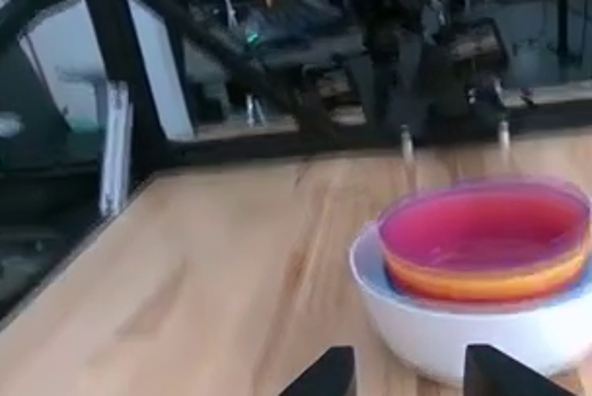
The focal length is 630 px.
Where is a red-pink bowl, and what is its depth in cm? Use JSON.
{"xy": [499, 227], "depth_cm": 41.5}
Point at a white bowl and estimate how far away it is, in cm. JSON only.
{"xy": [548, 330], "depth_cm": 31.0}
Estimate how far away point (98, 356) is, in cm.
43.6
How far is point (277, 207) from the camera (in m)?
0.64
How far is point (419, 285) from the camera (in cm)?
33.2
